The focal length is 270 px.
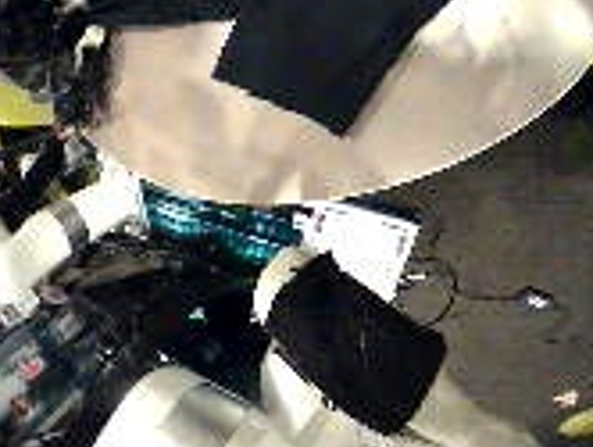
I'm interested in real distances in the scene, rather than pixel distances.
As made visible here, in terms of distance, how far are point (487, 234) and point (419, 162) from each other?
940mm

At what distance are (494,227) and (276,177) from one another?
98.8 centimetres

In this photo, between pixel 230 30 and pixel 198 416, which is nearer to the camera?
pixel 198 416

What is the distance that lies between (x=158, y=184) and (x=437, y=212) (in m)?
0.953

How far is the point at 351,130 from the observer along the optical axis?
0.769 ft

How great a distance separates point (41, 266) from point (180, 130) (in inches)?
12.39

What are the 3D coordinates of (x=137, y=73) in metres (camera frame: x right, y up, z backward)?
(-0.195, 0.192, -0.275)

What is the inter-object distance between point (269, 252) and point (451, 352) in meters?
1.350

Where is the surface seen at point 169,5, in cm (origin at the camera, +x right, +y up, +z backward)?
(-12.3, 22.7, -20.8)

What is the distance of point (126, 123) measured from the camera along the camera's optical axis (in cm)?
32.2

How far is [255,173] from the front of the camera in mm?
292

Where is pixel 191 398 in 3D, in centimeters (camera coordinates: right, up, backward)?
(-7.4, -13.1, -16.8)

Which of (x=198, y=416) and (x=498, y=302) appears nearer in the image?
(x=198, y=416)

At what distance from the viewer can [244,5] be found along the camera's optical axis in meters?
0.191

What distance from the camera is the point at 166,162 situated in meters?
0.331

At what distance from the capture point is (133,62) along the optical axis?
0.268m

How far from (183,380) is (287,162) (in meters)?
0.221

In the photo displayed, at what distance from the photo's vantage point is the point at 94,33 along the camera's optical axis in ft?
0.849

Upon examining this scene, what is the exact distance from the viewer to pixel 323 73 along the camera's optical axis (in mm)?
206

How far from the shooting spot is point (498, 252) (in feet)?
3.069

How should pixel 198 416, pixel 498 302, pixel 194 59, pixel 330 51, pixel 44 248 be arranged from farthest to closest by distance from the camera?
1. pixel 498 302
2. pixel 44 248
3. pixel 194 59
4. pixel 330 51
5. pixel 198 416

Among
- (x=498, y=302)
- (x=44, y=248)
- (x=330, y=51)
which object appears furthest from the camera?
(x=498, y=302)
